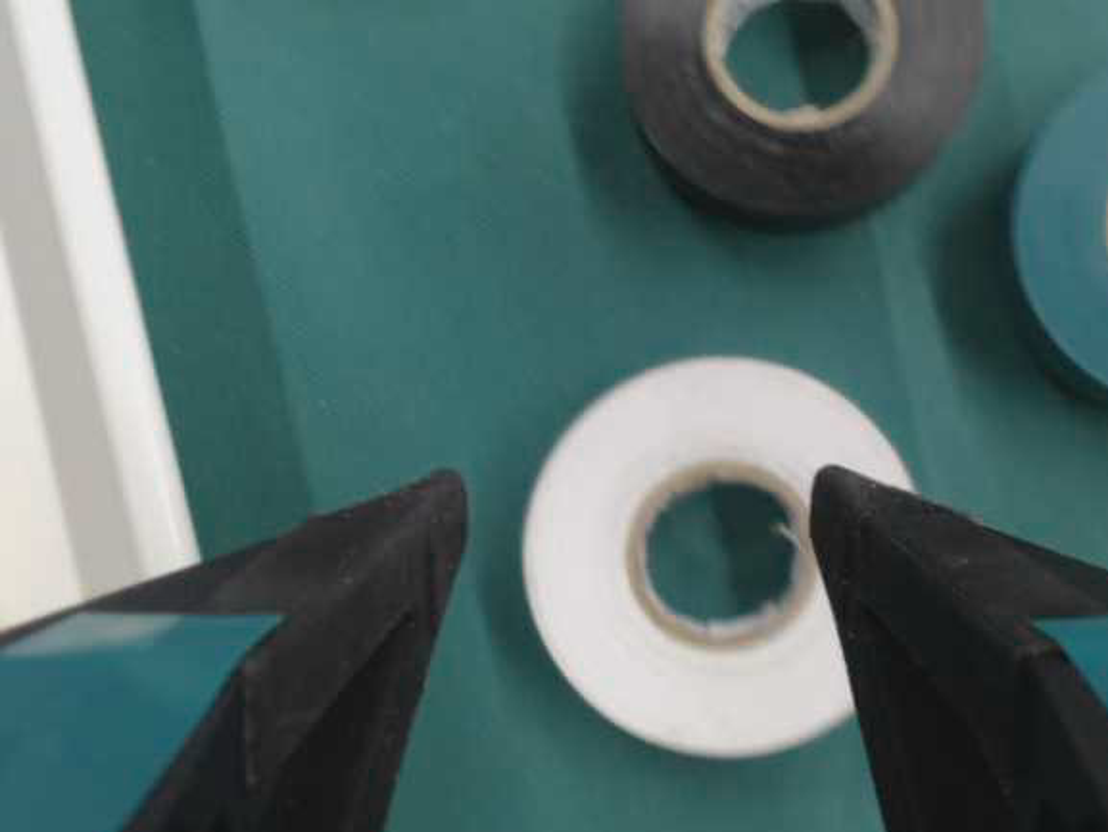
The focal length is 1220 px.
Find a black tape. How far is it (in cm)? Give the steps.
Position in the image: (817, 168)
Endpoints: (636, 110), (964, 110)
Span in the image = 964 - 636 = 328 px
Real span ~ 6.3 cm
Depth = focal length * real span / span in the image = 1220 * 6.3 / 328 = 23.4 cm
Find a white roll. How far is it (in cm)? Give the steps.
Position in the image: (757, 686)
Endpoints: (656, 743), (754, 359)
Span in the image = sqrt((754 - 656)**2 + (743 - 359)**2) = 396 px
Real span ~ 7.5 cm
Depth = focal length * real span / span in the image = 1220 * 7.5 / 396 = 23.1 cm
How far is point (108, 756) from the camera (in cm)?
8.9
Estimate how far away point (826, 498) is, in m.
0.15
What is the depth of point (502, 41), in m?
0.26
